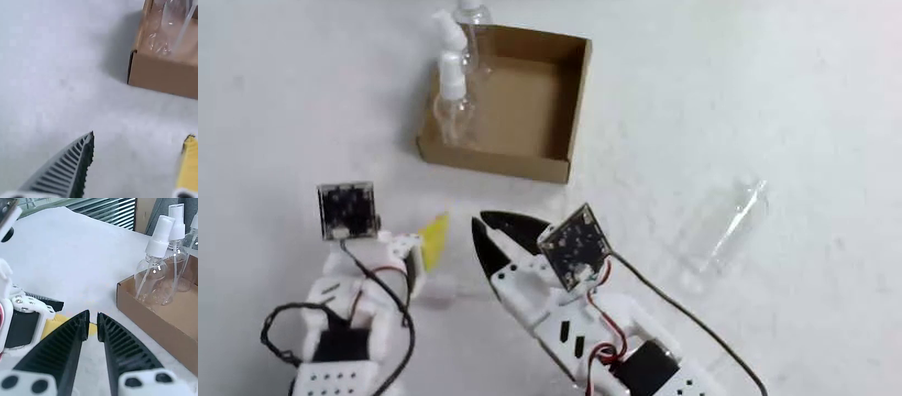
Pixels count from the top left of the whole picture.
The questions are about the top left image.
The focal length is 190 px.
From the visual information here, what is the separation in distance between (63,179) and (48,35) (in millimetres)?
222

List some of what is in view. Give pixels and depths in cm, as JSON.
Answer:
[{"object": "table", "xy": [38, 82], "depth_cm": 22.1}]

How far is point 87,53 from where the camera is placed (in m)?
0.243

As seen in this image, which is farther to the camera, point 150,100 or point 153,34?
point 153,34

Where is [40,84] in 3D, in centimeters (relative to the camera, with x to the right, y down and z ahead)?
(-6.8, -1.6, 21.9)

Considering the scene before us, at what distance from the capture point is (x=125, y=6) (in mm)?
291

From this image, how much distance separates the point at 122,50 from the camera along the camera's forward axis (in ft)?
0.802

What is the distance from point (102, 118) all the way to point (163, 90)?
3.13 inches

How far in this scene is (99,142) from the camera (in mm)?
183

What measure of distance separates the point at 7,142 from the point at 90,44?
15.2 cm

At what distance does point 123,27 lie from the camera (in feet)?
0.873

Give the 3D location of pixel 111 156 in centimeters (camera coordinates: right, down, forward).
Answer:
(1.2, 5.4, 17.6)

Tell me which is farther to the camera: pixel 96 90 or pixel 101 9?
pixel 101 9

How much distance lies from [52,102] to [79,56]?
2.84 inches

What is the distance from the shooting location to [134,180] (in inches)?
6.46

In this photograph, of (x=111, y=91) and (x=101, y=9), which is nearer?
(x=111, y=91)

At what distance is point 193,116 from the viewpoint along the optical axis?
19.9 centimetres

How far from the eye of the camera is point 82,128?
0.191 m
